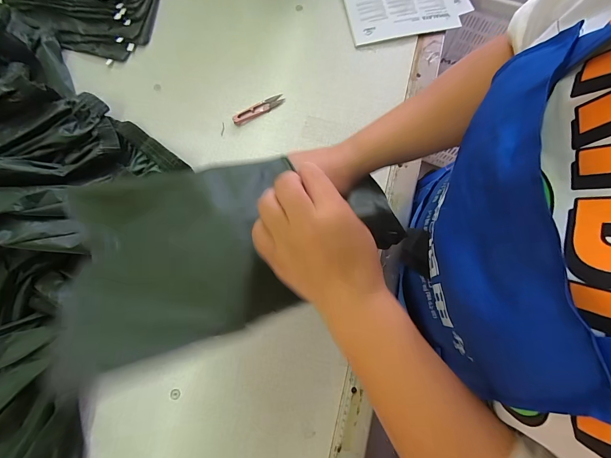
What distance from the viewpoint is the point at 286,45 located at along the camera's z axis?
0.599 m

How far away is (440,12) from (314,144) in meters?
0.387

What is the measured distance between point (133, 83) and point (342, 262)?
59.2cm

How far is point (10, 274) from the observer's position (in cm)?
43.5

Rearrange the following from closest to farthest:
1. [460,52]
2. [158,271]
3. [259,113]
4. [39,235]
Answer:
[158,271], [39,235], [259,113], [460,52]

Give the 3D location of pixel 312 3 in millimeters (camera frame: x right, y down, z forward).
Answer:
(14, -471, 624)

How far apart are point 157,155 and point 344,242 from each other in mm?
441

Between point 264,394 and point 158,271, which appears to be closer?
point 158,271

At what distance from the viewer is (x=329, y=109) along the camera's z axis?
1.820ft

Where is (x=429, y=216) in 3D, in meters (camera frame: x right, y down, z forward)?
(0.151, -0.015, 0.362)

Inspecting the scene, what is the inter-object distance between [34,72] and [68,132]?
205mm

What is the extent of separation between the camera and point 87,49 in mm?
606

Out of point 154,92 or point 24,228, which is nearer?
point 24,228

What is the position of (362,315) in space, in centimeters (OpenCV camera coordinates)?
(4.3, 6.6, 22.7)

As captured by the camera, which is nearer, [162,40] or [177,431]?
[177,431]

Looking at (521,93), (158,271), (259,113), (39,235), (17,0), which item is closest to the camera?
(521,93)

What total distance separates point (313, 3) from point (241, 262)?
2.036 feet

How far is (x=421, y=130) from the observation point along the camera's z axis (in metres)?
0.314

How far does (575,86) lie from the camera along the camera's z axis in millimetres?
152

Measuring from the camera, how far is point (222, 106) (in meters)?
0.562

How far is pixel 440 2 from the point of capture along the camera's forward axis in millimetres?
598

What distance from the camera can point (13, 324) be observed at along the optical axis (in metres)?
0.435

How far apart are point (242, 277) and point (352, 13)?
2.006ft
